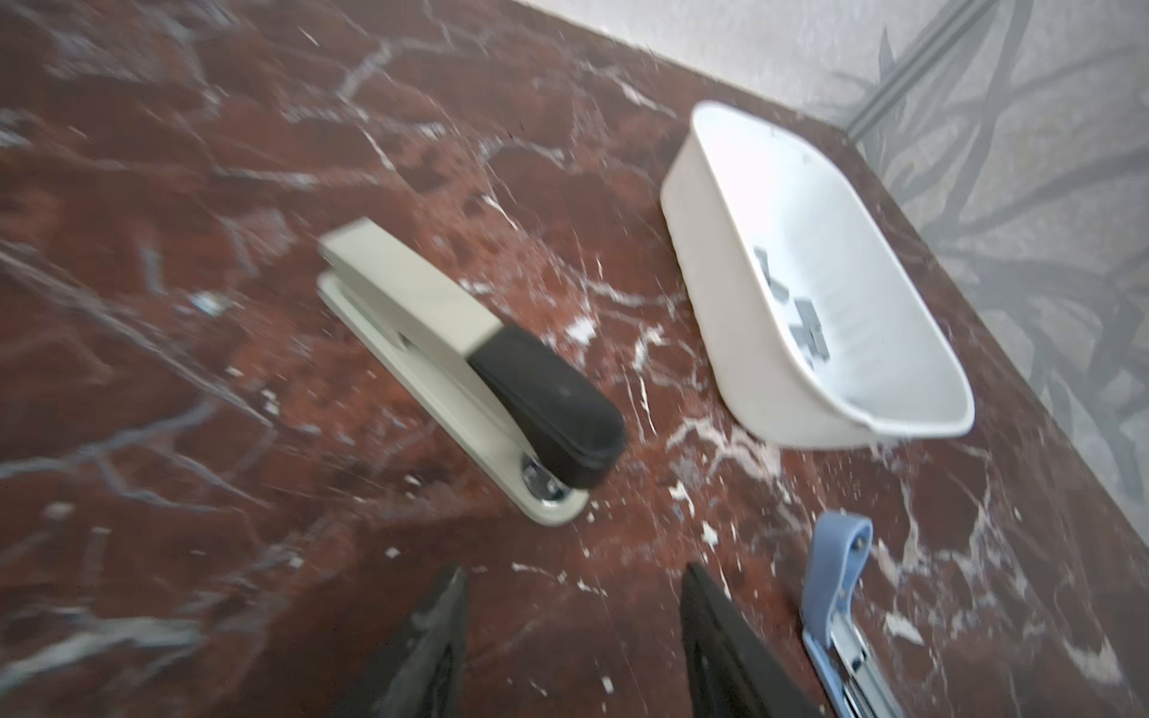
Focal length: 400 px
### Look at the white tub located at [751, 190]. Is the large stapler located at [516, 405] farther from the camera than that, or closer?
closer

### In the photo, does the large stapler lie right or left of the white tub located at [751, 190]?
left

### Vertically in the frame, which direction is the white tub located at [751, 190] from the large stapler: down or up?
up

